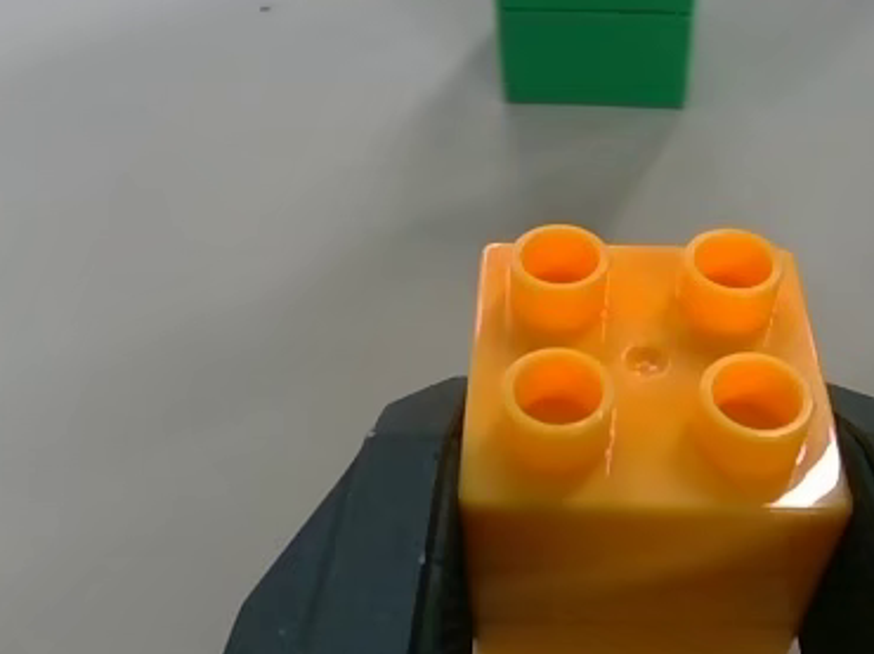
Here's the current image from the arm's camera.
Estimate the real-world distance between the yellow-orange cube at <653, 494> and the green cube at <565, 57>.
10.1 centimetres.
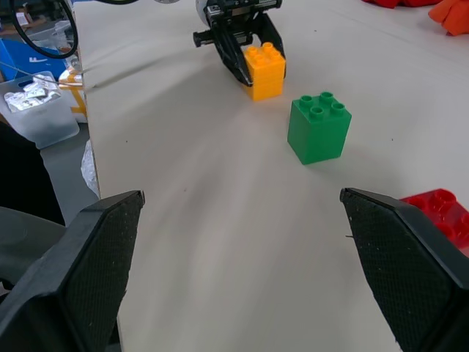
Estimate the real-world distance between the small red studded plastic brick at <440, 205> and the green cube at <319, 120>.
8.6 centimetres.
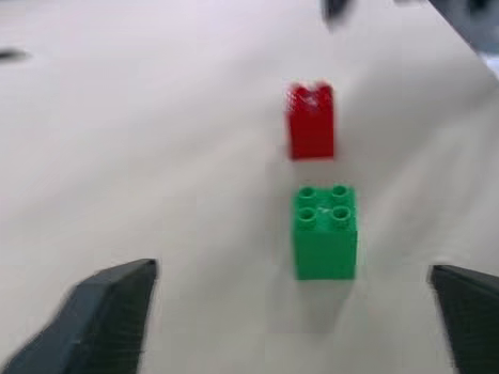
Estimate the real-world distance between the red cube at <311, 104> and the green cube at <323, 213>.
9.9 centimetres.
